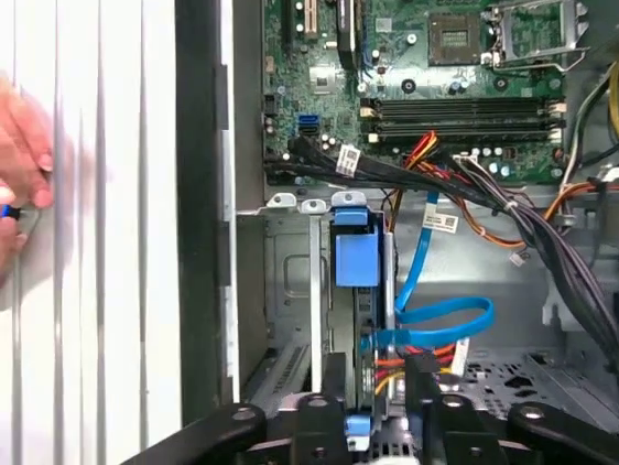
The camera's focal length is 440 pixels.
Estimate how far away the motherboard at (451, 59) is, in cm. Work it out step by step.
Physical span ~ 23.5 cm
Opposite edges: (265, 58), (555, 60)
Span in pixels = sqrt((555 - 265)**2 + (60 - 58)**2) = 290 px
Depth = focal length * physical span / span in pixels = 440 * 23.5 / 290 = 35.7 cm
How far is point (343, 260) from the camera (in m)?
0.221
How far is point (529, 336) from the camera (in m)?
0.371
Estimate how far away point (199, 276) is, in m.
0.208
